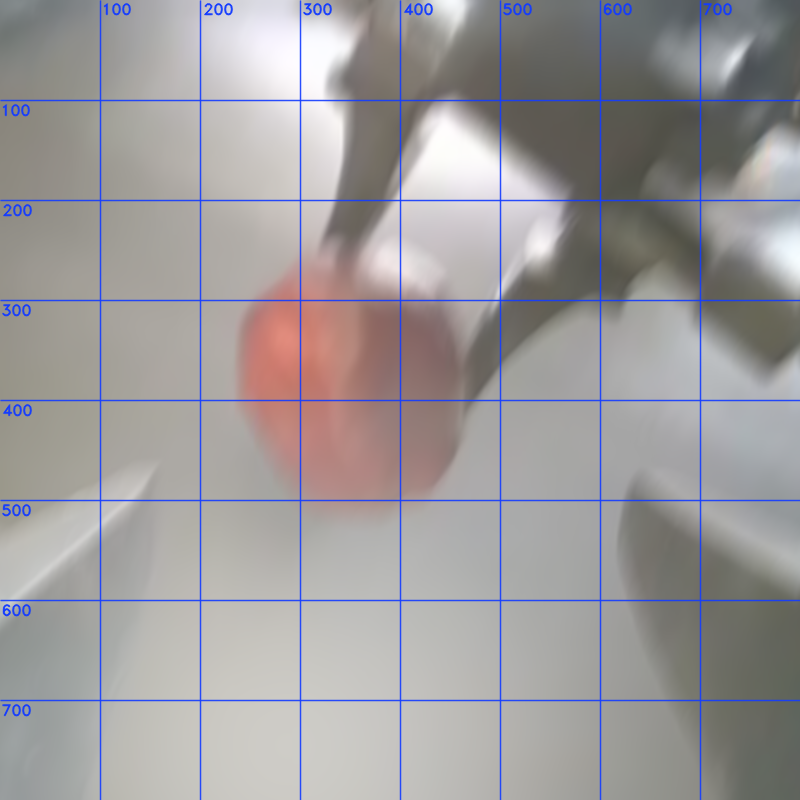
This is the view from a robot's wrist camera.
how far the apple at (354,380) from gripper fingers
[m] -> 0.101 m
